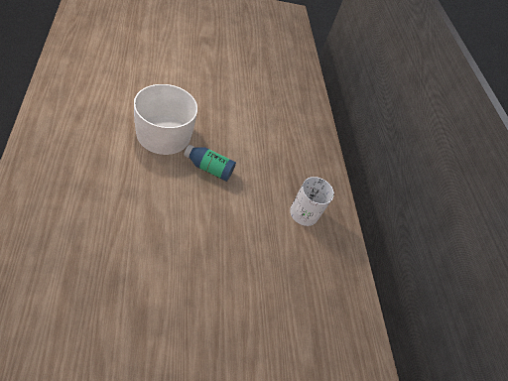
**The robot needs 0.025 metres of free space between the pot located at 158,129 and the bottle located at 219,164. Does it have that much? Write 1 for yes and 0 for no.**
0

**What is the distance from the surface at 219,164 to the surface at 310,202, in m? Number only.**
0.226

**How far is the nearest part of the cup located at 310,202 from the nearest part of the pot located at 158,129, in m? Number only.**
0.289

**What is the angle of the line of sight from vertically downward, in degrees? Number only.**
39

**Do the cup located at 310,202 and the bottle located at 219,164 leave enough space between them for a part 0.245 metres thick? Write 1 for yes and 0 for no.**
0

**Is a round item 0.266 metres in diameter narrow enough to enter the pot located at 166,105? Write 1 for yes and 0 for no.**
0

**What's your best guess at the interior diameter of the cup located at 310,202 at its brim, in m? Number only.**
0.070

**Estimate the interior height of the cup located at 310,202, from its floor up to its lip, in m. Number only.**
0.088

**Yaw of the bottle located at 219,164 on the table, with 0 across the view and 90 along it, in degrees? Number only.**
23

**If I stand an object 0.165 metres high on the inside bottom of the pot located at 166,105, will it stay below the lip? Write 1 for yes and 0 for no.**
0

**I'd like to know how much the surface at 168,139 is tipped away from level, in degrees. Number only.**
87

